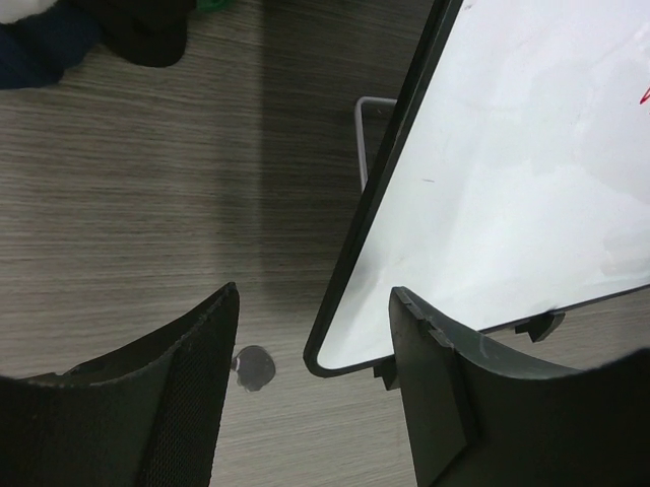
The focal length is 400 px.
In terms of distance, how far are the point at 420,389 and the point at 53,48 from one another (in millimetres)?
194

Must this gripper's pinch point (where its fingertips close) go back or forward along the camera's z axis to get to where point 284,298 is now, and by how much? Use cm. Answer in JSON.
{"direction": "forward", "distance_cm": 10.1}

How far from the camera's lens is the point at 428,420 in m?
0.100

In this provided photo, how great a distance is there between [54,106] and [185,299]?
119mm

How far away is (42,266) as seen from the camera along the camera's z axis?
0.199 m

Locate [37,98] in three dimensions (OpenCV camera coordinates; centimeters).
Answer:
(-14.2, -7.2, 19.4)

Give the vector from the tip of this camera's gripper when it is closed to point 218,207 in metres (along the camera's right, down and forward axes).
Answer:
(-0.059, -0.040, 0.081)

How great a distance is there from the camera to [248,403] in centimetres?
24.4

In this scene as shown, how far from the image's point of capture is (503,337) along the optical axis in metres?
0.321

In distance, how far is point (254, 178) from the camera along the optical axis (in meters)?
0.238

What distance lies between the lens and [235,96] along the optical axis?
0.231 metres

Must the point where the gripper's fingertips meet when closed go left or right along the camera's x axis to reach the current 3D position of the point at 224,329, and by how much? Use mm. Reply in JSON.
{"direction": "left", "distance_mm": 29}

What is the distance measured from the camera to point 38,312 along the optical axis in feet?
0.654

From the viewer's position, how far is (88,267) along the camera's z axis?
0.207 metres

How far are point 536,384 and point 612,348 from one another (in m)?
0.421

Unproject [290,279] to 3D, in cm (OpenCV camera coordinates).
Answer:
(-2.2, 2.1, 25.1)

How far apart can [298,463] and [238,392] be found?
0.219ft

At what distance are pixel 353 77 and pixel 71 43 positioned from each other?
0.158 metres

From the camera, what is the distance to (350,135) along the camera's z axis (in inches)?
10.27

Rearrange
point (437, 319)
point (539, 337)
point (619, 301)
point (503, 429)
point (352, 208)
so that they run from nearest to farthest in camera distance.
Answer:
point (503, 429) < point (437, 319) < point (352, 208) < point (539, 337) < point (619, 301)

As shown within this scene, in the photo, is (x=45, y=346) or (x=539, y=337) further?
(x=539, y=337)

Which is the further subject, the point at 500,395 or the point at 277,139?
the point at 277,139

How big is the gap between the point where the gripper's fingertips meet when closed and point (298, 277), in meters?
0.104

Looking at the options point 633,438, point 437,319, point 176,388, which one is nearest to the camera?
point 633,438

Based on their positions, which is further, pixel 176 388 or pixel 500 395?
pixel 176 388

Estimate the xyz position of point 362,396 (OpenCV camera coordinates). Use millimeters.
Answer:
(25, 104, 276)

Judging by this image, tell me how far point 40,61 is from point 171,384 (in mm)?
161
